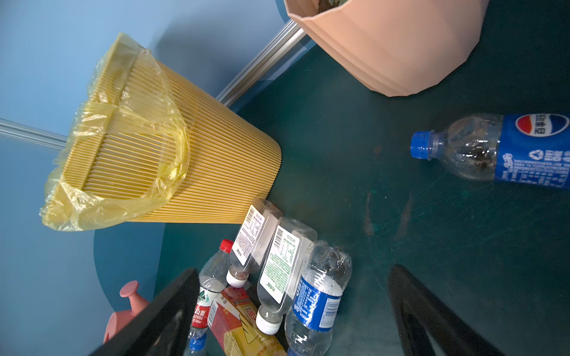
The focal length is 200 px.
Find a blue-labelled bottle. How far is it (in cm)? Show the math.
Pixel: (489, 146)
Opposite edges: (490, 114), (490, 180)
Span in the image = 180 − 114 = 66 px
Real span ≈ 5.6 cm
Distance = focal length × real span / span in the image = 200 × 5.6 / 66 = 17.0 cm
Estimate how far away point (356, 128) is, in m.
0.330
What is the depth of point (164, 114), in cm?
24.7
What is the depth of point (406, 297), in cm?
8.0
